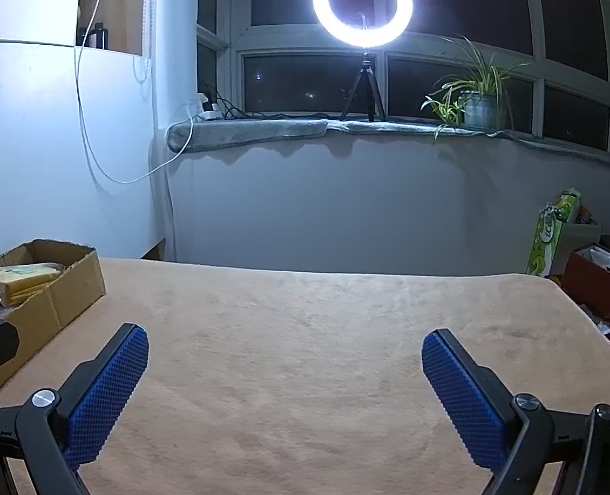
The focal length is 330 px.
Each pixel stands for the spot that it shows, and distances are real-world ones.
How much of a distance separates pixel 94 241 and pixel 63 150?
209mm

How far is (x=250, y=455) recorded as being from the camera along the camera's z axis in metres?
0.20

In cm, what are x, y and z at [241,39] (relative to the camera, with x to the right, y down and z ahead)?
(-28.9, -99.3, 134.5)

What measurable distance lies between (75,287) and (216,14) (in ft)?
4.96

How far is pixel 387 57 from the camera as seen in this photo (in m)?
1.36

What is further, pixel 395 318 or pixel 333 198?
pixel 333 198

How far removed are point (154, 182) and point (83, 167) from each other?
29.7cm

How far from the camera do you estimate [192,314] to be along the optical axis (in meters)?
0.36

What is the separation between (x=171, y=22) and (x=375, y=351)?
1.02 meters

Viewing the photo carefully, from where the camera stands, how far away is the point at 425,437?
214 mm

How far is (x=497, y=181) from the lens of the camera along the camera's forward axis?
2.621ft

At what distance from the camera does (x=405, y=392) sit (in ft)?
0.86

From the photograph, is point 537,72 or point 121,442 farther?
point 537,72

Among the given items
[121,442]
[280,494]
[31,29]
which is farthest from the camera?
[31,29]

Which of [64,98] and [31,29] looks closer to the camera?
[31,29]

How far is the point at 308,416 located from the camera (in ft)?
0.80

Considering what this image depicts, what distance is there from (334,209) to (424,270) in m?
0.31

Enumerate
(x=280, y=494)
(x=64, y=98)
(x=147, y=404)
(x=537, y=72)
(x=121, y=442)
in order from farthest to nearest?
(x=537, y=72) → (x=64, y=98) → (x=147, y=404) → (x=121, y=442) → (x=280, y=494)

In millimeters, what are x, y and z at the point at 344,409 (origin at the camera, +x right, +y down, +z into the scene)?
(34, 133, 249)

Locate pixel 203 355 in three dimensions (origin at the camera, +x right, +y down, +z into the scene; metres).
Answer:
(-0.098, 0.107, 0.304)

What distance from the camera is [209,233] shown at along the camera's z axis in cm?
90.6

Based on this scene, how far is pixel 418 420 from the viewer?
0.23 metres
